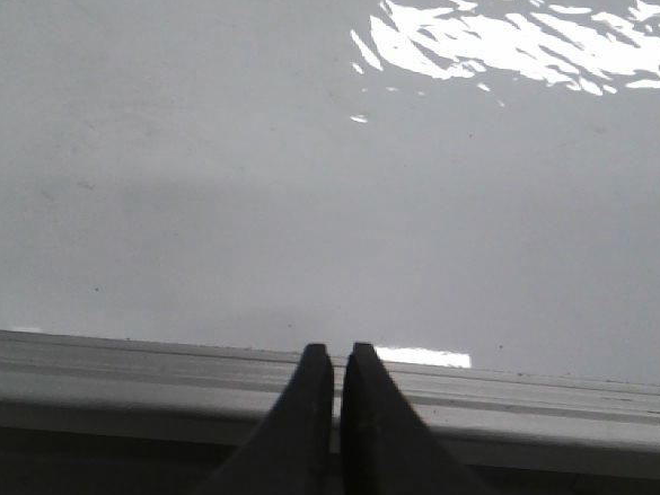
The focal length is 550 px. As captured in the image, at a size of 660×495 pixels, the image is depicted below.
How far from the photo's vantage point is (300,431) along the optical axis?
0.265ft

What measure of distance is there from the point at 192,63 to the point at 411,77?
7.3cm

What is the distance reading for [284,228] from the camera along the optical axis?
0.590 feet

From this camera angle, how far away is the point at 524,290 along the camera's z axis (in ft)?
0.587

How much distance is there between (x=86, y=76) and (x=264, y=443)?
0.153m

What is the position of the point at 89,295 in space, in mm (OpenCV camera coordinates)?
(-75, 15, 178)

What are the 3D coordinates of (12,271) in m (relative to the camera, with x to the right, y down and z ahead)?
(-0.099, 0.007, 0.178)

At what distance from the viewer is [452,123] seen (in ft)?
0.599

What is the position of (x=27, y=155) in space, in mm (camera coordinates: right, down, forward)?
(-97, -30, 181)

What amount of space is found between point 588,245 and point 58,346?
6.71 inches

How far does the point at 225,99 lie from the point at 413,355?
103mm

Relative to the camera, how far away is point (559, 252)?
180mm

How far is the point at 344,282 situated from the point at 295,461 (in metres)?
0.107

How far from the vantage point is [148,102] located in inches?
7.22

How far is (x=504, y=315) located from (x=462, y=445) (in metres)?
0.042

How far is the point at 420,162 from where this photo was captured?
18.2 centimetres

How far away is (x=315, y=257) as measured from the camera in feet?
0.588

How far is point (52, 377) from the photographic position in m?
0.174
